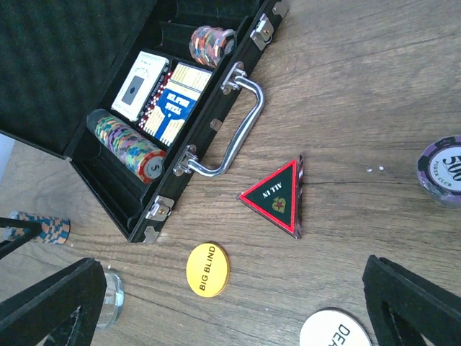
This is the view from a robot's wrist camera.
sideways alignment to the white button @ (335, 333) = 6.9cm right.
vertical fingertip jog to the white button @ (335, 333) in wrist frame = 10.5cm down.
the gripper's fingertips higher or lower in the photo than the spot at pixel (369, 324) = Higher.
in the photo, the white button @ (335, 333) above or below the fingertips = Below.
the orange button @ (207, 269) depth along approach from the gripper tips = 12.4cm.
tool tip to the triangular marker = 14.3cm.
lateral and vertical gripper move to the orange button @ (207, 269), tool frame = 2.3cm left, 11.8cm down.
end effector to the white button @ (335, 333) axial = 5.3cm.
